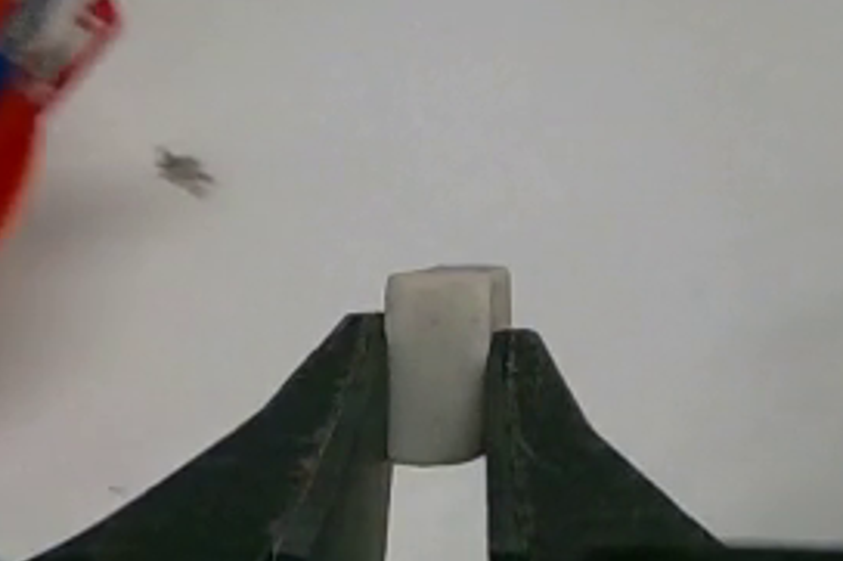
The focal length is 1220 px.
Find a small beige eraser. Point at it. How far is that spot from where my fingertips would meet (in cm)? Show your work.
Where the fingertips would meet: at (434, 346), depth ≈ 14.9 cm
Small beige eraser: at (447, 345), depth ≈ 14.3 cm
Ahead = object depth - fingertip depth = 14.3 - 14.9 = -0.6 cm
Right of the fingertips ≈ 0.2 cm
Down from the fingertips ≈ -0.1 cm
Distance = sqrt(ahead^2 + right^2 + down^2) = sqrt((-0.6)^2 + 0.2^2 + (-0.1)^2) = 0.6 cm
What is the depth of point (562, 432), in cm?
10.5
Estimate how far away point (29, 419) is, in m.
0.39
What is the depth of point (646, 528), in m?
0.08
